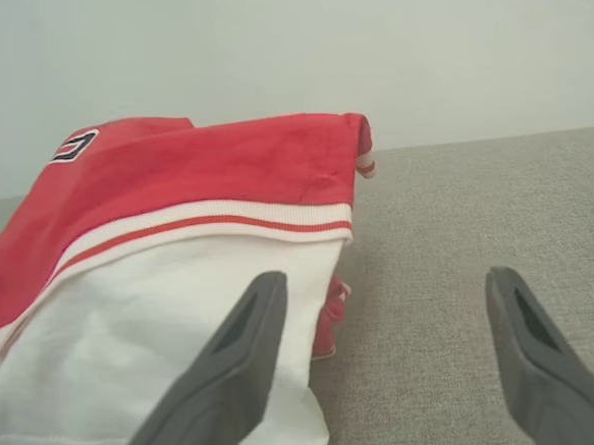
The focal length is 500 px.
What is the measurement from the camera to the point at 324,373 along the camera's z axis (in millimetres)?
226

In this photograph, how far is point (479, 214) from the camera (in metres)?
0.311

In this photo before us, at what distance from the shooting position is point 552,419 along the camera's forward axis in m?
0.069

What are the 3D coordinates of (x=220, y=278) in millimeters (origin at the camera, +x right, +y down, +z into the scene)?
(-26, 20, 187)

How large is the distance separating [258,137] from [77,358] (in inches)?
4.28

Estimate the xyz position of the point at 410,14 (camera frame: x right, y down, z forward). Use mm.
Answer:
(127, -233, 566)

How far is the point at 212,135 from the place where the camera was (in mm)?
218

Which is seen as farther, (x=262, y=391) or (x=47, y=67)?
(x=47, y=67)

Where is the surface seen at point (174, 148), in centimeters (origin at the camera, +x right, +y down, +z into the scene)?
(-4.7, -2.9, 21.5)

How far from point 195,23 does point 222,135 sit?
0.447 metres

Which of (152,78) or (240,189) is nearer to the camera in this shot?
(240,189)

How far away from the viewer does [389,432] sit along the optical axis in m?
0.191

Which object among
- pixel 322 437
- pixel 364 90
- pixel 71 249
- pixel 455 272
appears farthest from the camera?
pixel 364 90

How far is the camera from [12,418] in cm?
20.7

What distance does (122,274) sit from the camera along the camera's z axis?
19.1 centimetres

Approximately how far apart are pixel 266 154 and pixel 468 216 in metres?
0.158

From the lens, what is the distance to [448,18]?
0.559 metres

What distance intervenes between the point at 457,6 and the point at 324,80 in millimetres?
173

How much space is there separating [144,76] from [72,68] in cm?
8.4

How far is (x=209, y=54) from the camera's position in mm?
627

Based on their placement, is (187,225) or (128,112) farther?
(128,112)

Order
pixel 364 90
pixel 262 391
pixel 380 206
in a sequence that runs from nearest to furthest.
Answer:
pixel 262 391
pixel 380 206
pixel 364 90

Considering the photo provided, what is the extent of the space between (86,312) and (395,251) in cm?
16.8
